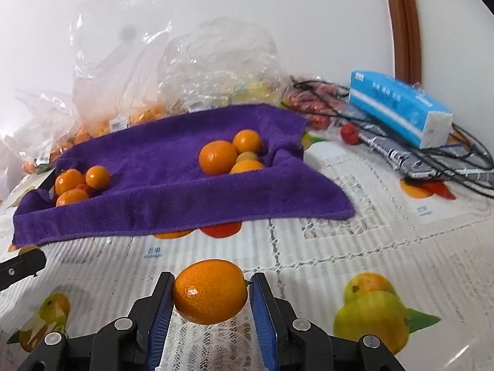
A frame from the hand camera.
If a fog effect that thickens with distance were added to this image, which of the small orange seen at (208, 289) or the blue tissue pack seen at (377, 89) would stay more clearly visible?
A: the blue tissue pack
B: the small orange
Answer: B
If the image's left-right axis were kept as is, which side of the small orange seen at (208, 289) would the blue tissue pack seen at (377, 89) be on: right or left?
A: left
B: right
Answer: B
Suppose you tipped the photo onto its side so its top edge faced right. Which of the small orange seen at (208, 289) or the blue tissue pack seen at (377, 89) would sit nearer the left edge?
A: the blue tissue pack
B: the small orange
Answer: B
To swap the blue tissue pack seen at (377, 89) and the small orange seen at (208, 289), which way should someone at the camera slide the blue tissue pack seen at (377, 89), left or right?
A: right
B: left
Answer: B
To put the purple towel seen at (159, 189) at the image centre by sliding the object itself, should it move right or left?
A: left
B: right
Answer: B
